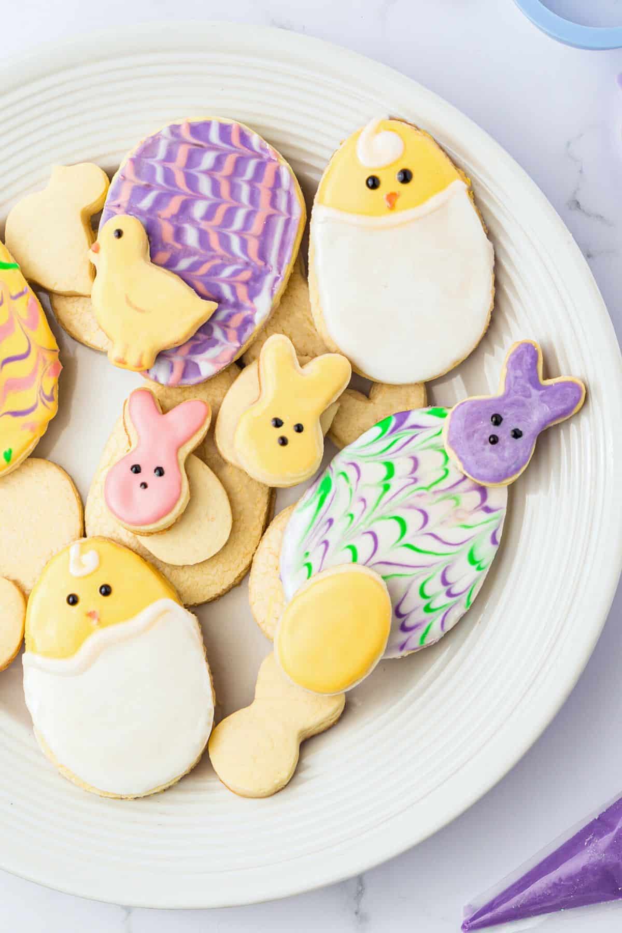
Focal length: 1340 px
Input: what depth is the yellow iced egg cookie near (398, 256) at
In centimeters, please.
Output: Roughly 43.9cm.
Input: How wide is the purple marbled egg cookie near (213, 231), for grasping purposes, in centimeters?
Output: My estimate is 6.7cm.
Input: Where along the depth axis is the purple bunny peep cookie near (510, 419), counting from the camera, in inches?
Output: The purple bunny peep cookie near (510, 419) sits about 16.9in away.
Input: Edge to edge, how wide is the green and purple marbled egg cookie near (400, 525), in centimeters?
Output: I'd say 6.7cm.
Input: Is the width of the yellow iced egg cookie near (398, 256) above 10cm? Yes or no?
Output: no
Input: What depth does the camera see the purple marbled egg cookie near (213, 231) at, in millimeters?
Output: It's 448mm away.
